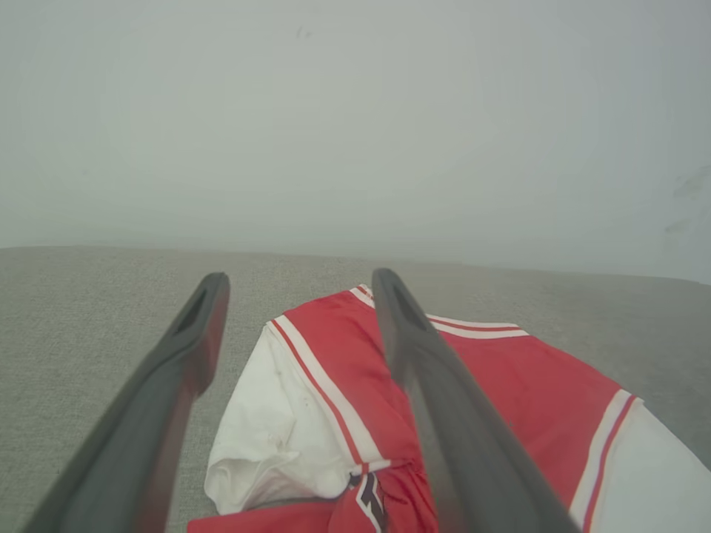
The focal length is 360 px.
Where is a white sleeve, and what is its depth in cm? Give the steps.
Location: (275, 460)
Edge pixels: (210, 457), (318, 403)
Span in the image = sqrt((318 - 210)**2 + (457 - 403)**2) = 121 px
Actual span ~ 7.7 cm
Distance from the camera = focal length * actual span / span in the image = 360 * 7.7 / 121 = 22.9 cm
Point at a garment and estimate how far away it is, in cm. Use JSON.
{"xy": [315, 439], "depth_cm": 22.8}
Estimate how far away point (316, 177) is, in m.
0.57
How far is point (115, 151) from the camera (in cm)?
52.9
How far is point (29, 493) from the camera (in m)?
0.19
